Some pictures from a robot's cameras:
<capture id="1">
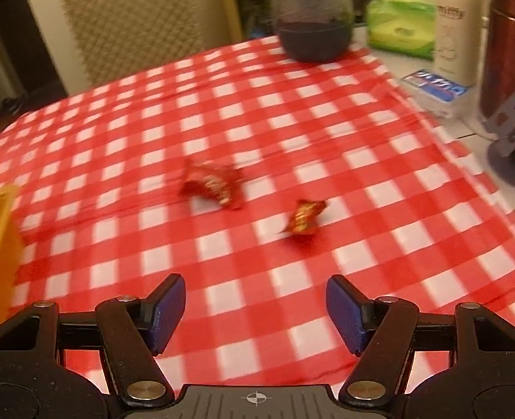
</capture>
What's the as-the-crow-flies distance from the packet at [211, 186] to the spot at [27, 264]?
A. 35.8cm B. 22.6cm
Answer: B
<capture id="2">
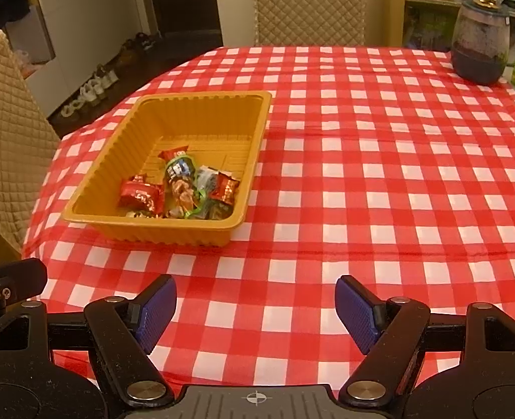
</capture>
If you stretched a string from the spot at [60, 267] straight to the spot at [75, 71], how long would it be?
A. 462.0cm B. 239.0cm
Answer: B
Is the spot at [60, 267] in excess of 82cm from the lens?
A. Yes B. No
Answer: B
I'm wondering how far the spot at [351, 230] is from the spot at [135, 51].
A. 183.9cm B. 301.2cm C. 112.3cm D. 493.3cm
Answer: B
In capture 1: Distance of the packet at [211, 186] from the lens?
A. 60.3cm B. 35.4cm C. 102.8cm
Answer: B
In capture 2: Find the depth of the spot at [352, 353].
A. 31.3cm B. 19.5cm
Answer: A
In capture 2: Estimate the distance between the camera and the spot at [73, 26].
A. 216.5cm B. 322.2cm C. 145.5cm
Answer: A
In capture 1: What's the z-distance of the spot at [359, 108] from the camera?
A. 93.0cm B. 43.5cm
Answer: B
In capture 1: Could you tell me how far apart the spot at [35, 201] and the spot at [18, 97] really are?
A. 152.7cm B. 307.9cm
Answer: B
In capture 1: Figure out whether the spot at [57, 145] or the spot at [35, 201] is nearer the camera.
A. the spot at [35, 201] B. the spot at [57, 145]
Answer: A
